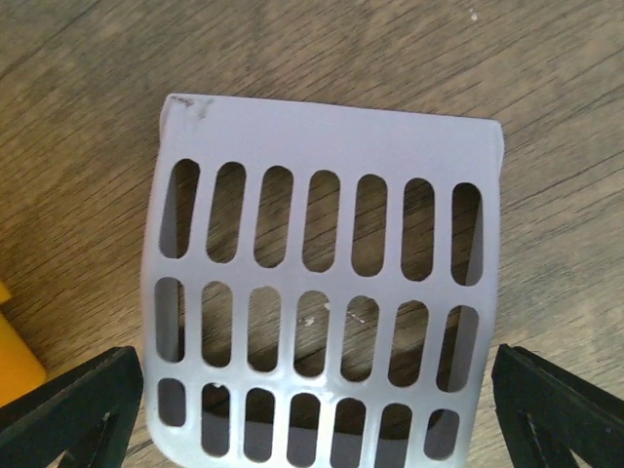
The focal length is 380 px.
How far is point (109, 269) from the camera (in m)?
0.112
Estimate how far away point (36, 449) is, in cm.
6.2
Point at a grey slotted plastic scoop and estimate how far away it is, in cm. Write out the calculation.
Location: (211, 131)
Edges: (141, 277), (495, 299)
Size in pixels = √((495 - 141)² + (299 - 277)²) = 355 px
Physical size ≈ 8.2 cm
Depth = focal length · physical size / size in pixels = 380 · 8.2 / 355 = 8.8 cm
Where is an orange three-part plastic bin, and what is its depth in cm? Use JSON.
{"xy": [22, 374], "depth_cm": 11.2}
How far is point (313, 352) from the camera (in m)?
0.112
